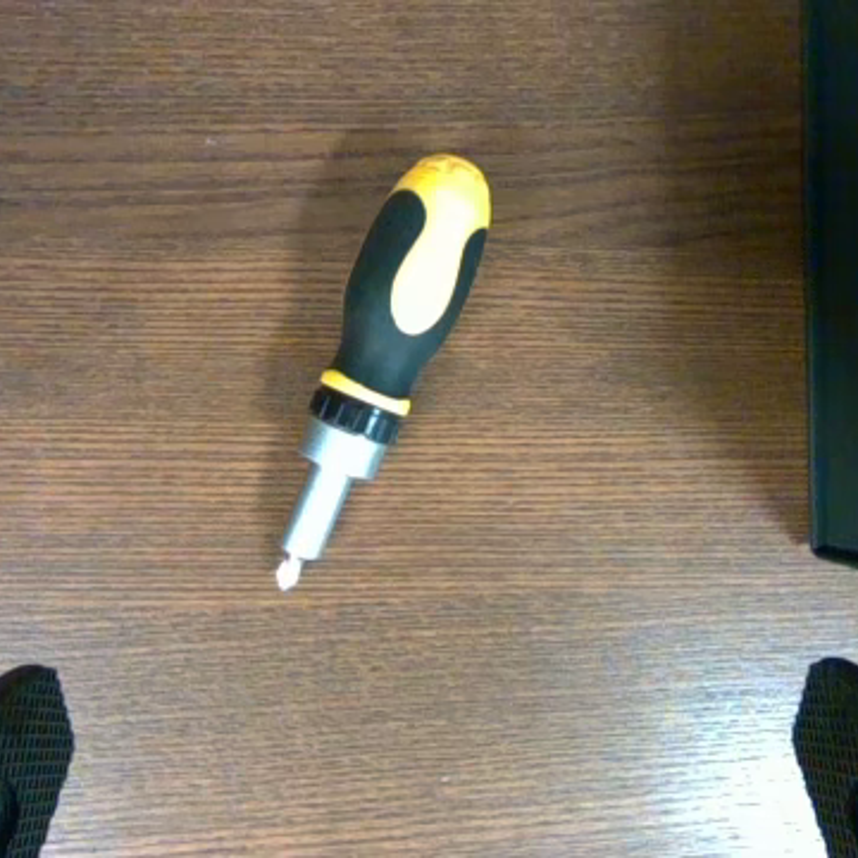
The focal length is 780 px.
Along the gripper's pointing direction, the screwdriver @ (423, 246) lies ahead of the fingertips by 11.8 cm.
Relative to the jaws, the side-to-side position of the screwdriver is 0.3 cm left.
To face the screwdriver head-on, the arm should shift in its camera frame up.
